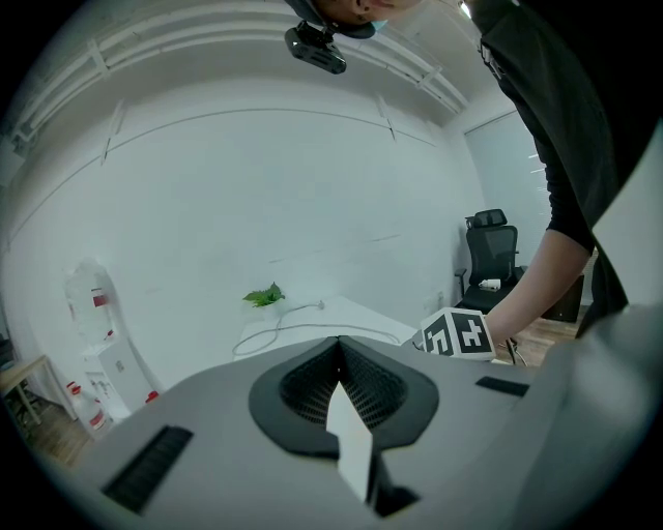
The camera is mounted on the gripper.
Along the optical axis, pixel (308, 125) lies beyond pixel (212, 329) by 0.22m.
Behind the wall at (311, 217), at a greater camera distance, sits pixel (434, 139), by 0.69m.
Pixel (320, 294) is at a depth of 0.96m.
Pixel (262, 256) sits 0.82m from the camera.
